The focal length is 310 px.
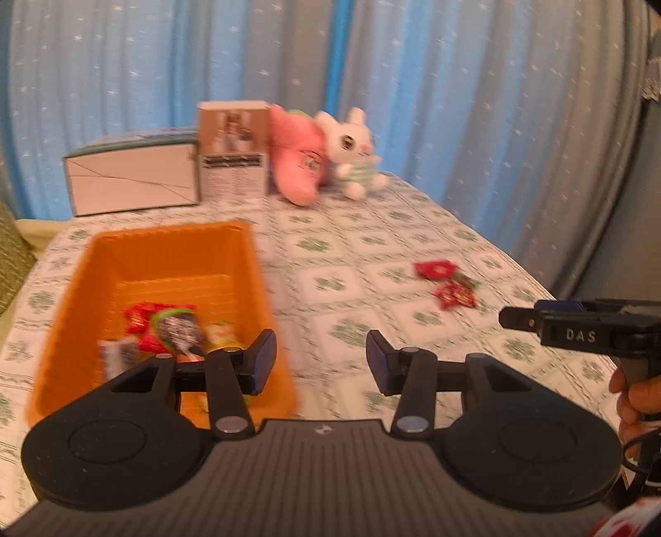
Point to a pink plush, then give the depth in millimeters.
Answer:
(298, 165), 578 millimeters

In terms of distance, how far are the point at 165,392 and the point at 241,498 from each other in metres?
0.041

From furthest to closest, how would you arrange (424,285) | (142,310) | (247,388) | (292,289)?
(424,285) → (292,289) → (142,310) → (247,388)

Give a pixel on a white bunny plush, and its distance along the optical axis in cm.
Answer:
(355, 153), 58.2 cm

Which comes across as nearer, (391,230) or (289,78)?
(391,230)

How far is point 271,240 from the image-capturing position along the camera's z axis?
18.32 inches

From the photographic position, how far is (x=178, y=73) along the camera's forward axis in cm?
70.1

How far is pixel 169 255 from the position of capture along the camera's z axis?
35.6 cm

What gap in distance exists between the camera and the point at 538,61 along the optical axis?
2.153ft

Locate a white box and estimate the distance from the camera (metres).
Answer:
[132, 182], 0.476 metres

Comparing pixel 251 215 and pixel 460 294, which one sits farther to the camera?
pixel 251 215

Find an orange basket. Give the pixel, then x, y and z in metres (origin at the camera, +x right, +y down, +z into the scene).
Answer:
(256, 264), at (-0.067, 0.004, 0.311)

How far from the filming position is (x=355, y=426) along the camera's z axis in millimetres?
60

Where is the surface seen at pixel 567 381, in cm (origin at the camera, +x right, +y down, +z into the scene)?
(30.7, 15.2, 27.3)

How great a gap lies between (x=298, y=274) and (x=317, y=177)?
27.6 centimetres

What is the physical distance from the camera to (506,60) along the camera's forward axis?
643 mm

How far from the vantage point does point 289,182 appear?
563 mm

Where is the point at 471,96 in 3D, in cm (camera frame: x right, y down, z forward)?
(45.2, -49.8, 76.1)

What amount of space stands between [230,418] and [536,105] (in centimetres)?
115.7

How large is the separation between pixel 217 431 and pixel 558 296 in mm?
1517

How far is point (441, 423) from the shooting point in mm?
237

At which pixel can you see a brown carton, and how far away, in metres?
(231, 157), 0.538 metres
